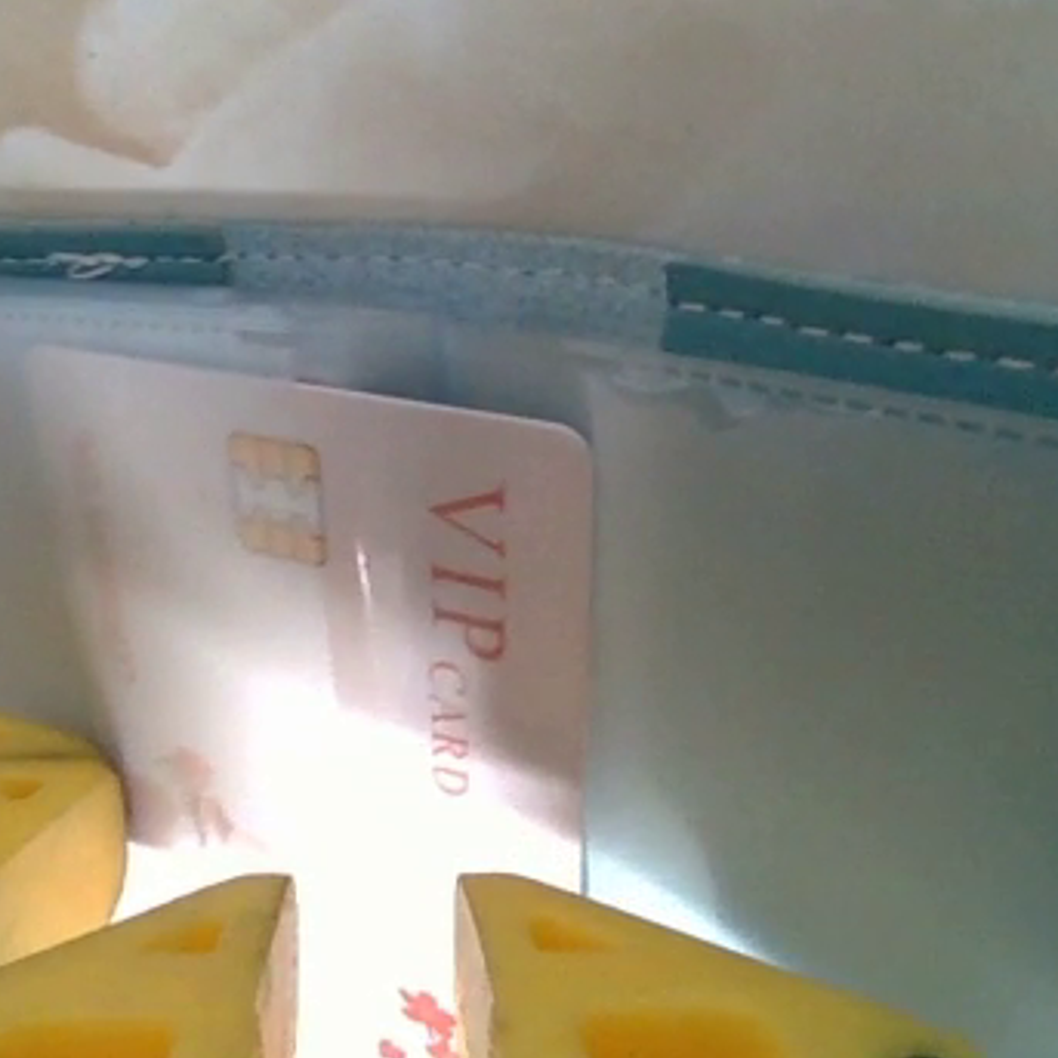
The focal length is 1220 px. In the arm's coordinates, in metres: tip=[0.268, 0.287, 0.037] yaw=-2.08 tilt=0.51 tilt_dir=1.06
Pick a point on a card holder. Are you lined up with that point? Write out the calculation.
Card holder: at (988, 337)
Spot straight below the gripper: (470, 804)
Offset right in the picture ≈ 0.031 m
Offset up in the picture ≈ 0.046 m
Picture right, in the arm's axes = (cos(yaw), sin(yaw)) = (cos(-2.08), sin(-2.08)) = (-0.487, -0.873)
Picture up, in the arm's axes = (-sin(yaw), cos(yaw)) = (0.873, -0.487)
Move = offset right * picture right + offset up * picture up = 0.031 * (-0.487, -0.873) + 0.046 * (0.873, -0.487) = (0.025, -0.049) m
New position = tip + move = (0.268, 0.287) + (0.025, -0.049) = (0.293, 0.238) m
Length of the move = sqrt(0.025^2 + (-0.049)^2) = 0.055 m
Lined up (within 0.02 m)? 0.055 >= 0.02, so no
